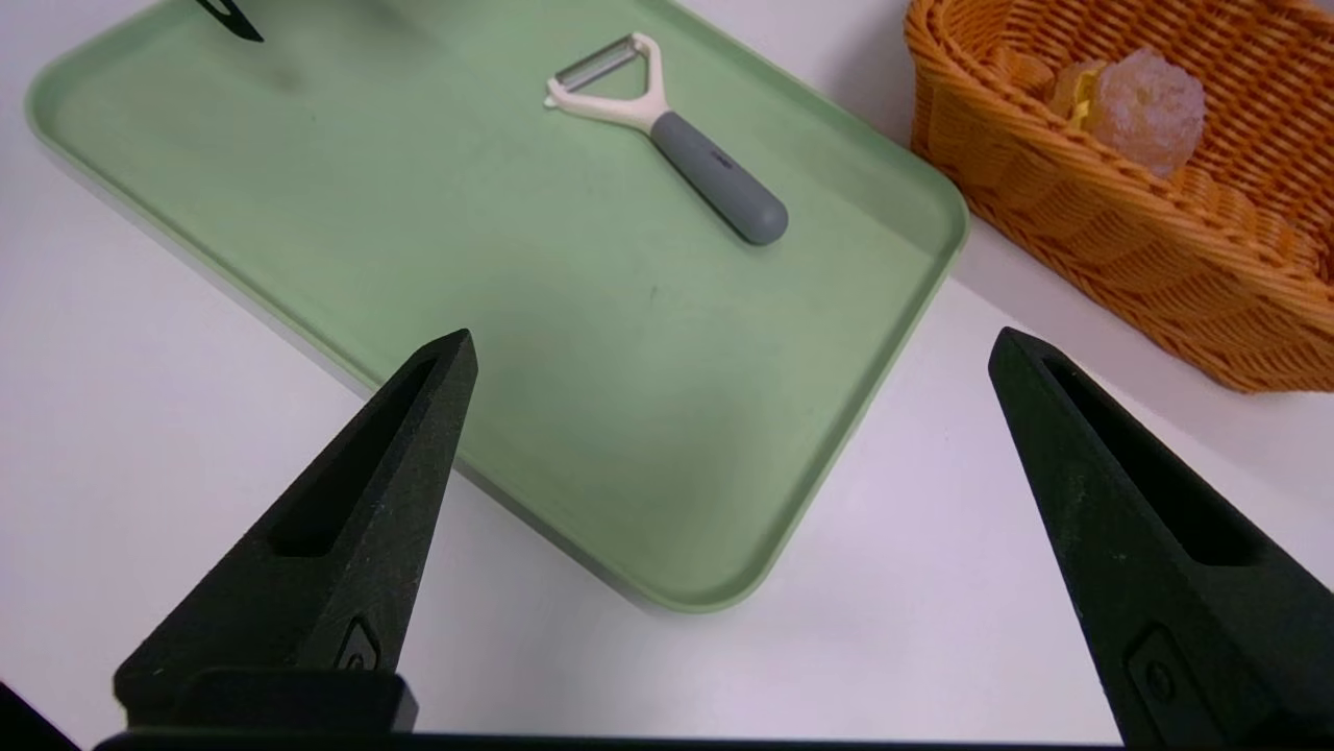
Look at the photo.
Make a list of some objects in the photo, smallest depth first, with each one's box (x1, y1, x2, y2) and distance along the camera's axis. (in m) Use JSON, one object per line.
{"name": "orange wicker basket", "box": [906, 0, 1334, 391], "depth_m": 0.271}
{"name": "green tray", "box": [28, 0, 968, 611], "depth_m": 0.294}
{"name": "gray vegetable peeler", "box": [545, 32, 788, 245], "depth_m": 0.319}

